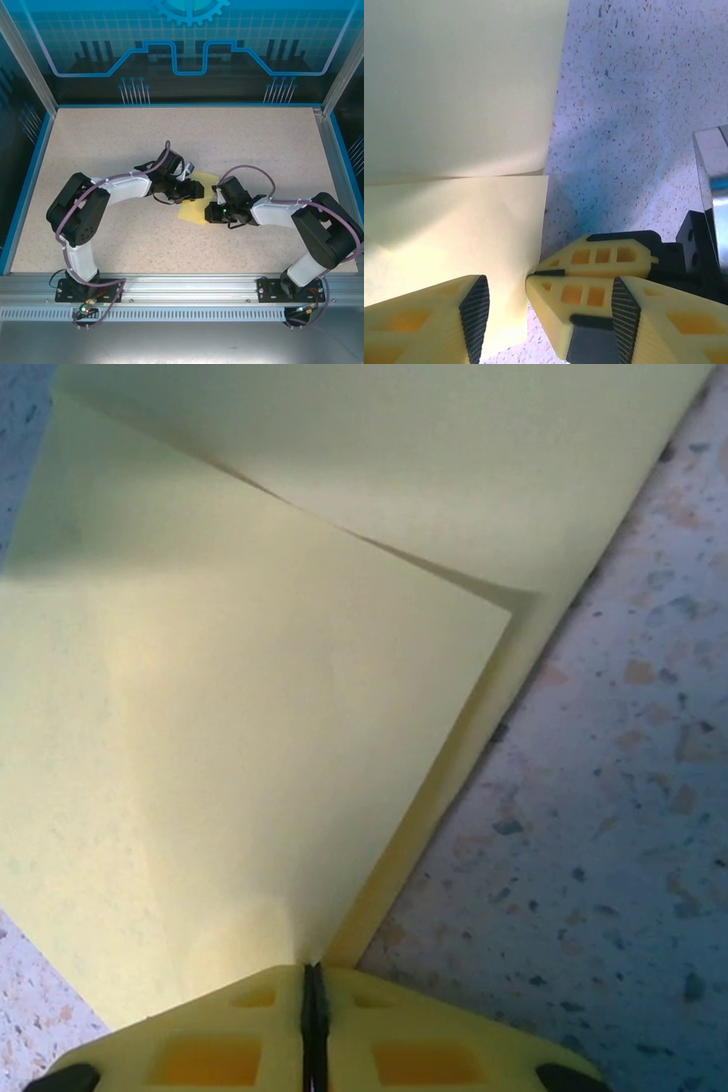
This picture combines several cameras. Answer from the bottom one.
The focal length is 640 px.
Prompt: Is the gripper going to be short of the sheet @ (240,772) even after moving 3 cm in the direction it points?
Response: No.

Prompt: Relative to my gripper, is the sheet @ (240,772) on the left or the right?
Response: left

